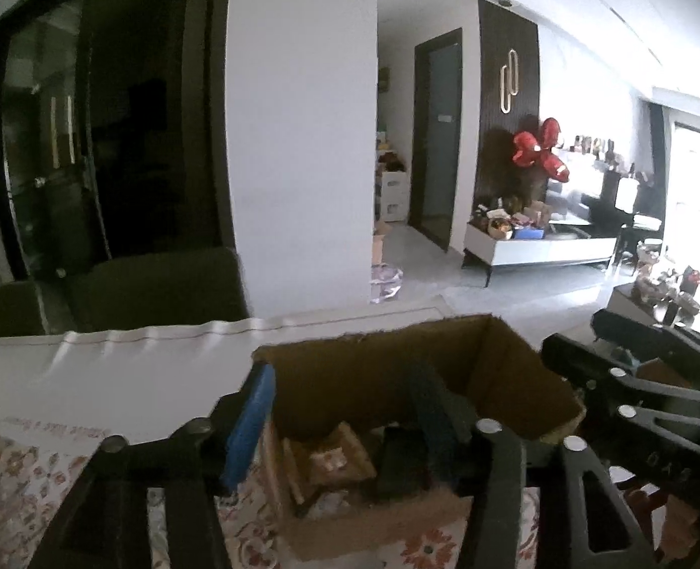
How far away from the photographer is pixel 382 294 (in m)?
1.714

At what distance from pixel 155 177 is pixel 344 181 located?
87.1cm

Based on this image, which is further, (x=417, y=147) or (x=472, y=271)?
(x=417, y=147)

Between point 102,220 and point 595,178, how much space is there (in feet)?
13.389

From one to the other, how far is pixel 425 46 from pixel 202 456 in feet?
11.431

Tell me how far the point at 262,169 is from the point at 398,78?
2.974 meters

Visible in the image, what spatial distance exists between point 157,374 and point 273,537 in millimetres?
308

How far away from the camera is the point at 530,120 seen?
2009 mm

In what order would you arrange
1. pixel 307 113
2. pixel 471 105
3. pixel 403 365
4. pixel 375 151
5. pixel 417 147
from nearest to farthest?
pixel 403 365
pixel 307 113
pixel 375 151
pixel 471 105
pixel 417 147

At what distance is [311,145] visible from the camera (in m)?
1.122

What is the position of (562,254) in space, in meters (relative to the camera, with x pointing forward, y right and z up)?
(2.258, 1.877, 0.267)

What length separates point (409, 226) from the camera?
11.349 feet

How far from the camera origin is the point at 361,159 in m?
1.200

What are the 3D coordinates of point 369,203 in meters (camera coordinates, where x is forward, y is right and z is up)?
(1.302, 0.086, 0.349)

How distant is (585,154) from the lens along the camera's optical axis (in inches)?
86.66

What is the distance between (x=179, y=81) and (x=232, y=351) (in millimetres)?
1279

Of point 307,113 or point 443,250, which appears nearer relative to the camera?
point 307,113

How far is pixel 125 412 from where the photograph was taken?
1.051 feet

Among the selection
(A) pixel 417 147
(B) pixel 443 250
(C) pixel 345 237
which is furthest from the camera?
(A) pixel 417 147

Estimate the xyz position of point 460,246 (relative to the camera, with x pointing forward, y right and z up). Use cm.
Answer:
(254.9, 96.0, 32.7)

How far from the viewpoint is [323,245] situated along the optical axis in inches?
52.68

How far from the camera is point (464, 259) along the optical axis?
2450 millimetres

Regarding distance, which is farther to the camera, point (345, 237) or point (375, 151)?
point (345, 237)
